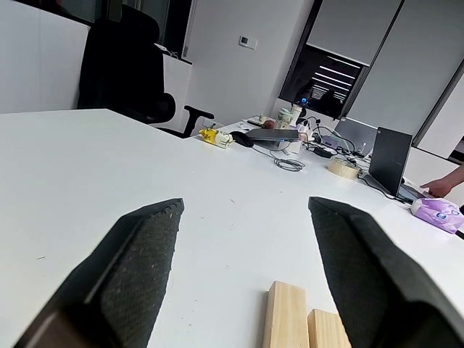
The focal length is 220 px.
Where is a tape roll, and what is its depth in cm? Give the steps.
Position in the image: (338, 167)
Edge pixels: (330, 163), (357, 174)
Size in the image = sqrt((357 - 330)^2 + (174 - 163)^2) = 29 px
Actual size ≈ 11.2 cm
Depth = focal length * actual size / size in the image = 220 * 11.2 / 29 = 85.0 cm
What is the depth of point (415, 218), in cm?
69.1
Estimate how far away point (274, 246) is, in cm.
31.6
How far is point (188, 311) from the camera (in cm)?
18.9
